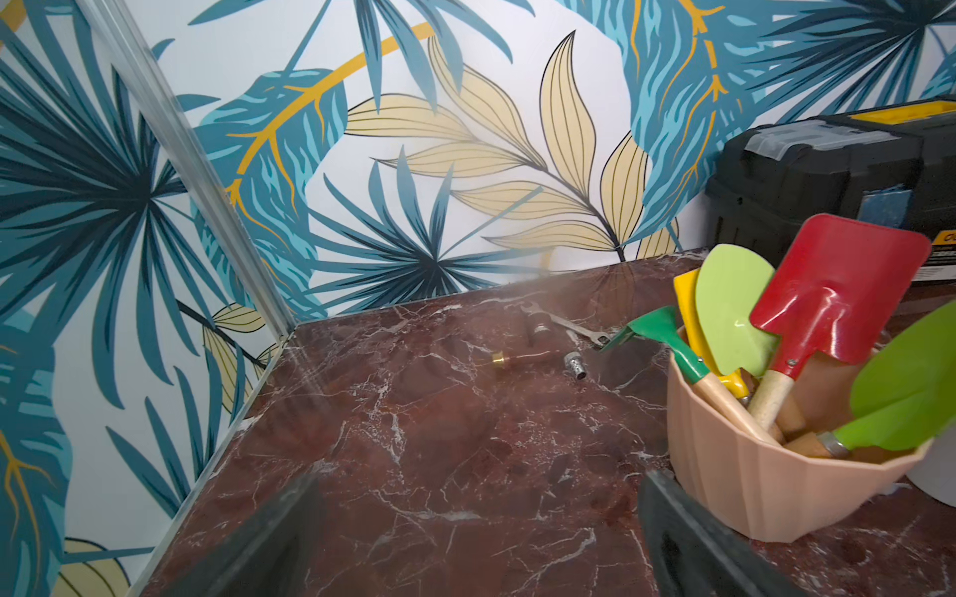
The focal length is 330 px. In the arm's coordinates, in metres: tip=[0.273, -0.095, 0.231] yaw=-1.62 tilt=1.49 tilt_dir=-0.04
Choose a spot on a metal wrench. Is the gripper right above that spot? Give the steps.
Metal wrench: at (569, 325)
Going straight down, the gripper lands: below the picture
Gap right in the picture ≈ 0.113 m
Gap up in the picture ≈ 0.341 m
Picture right, in the arm's axes = (cos(yaw), sin(yaw)) = (cos(-1.62), sin(-1.62)) = (-0.049, -0.999)
Picture up, in the arm's axes = (-sin(yaw), cos(yaw)) = (0.999, -0.049)
Move = gap right * picture right + gap up * picture up = 0.113 * (-0.049, -0.999) + 0.341 * (0.999, -0.049) = (0.335, -0.130) m
New position = tip + move = (0.273, -0.095) + (0.335, -0.130) = (0.608, -0.225) m
Distance to move = sqrt(0.335^2 + (-0.130)^2) = 0.359 m
Lined up (within 0.02 m)? 0.359 >= 0.02, so no
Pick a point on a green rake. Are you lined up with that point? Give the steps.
Green rake: at (657, 330)
Going straight down, the gripper lands: below the picture
Gap right in the picture ≈ 0.134 m
Gap up in the picture ≈ 0.157 m
Picture right, in the arm's axes = (cos(yaw), sin(yaw)) = (cos(-1.62), sin(-1.62)) = (-0.049, -0.999)
Picture up, in the arm's axes = (-sin(yaw), cos(yaw)) = (0.999, -0.049)
Move = gap right * picture right + gap up * picture up = 0.134 * (-0.049, -0.999) + 0.157 * (0.999, -0.049) = (0.150, -0.142) m
New position = tip + move = (0.273, -0.095) + (0.150, -0.142) = (0.423, -0.237) m
Distance to move = sqrt(0.150^2 + (-0.142)^2) = 0.207 m
Lined up (within 0.02 m)? 0.207 >= 0.02, so no
